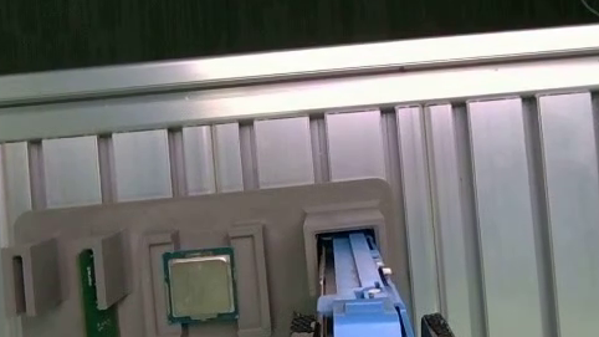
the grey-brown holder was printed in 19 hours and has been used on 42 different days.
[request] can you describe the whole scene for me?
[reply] a grey-brown holder sits on a ribbed silvery metal surface, with a square processor chip in the middle and a green circuit board in a slot to the left. on the right there's a blue plastic part in front of a raised rectangular opening. the background along the top is dark.
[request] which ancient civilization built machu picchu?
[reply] the inca
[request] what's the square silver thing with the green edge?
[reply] it's a computer processor chip.
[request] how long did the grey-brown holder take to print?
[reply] it took 19 hours to print.
[request] I'd like to know the width of the processor chip near [200, 287]. No need to be exact. Answer in a sentence.
[reply] The real-world width of the processor chip near [200, 287] is close to 4 cm.
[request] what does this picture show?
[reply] it shows a grey-brown holder with a few computer parts and a blue plastic piece on a ribbed metal surface.
